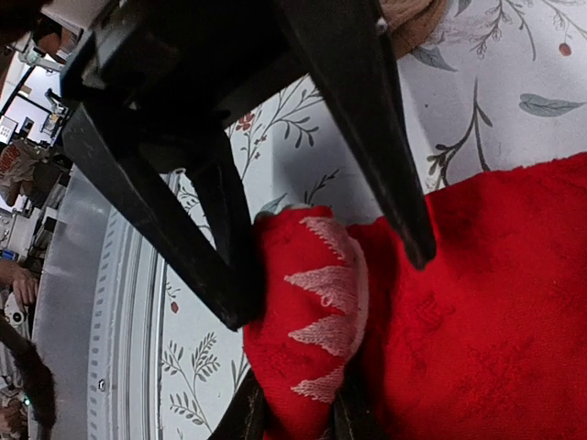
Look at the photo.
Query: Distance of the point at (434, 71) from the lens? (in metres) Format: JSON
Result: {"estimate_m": 0.117}
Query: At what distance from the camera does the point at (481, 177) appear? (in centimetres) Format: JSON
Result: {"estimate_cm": 8.2}
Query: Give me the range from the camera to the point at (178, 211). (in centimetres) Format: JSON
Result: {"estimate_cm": 7.8}
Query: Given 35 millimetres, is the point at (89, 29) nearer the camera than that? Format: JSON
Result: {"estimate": false}
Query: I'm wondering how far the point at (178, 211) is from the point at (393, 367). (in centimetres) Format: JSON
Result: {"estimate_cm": 7.1}
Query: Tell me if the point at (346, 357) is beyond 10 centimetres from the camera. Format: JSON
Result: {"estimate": false}
